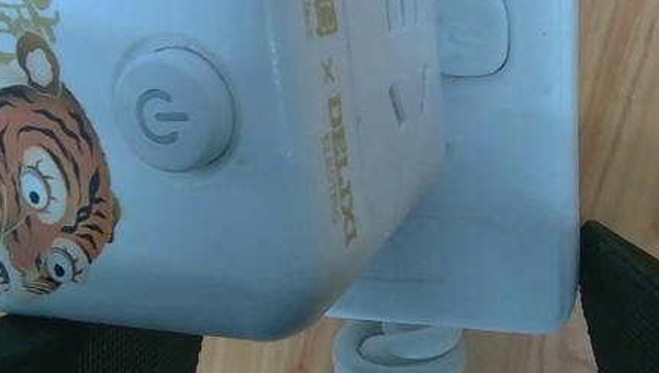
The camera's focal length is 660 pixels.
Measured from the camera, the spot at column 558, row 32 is 4.2 in away.
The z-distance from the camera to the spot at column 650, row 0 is 4.9 in.
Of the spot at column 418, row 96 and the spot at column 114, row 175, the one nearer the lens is the spot at column 114, row 175.
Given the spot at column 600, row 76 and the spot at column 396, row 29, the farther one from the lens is the spot at column 600, row 76.
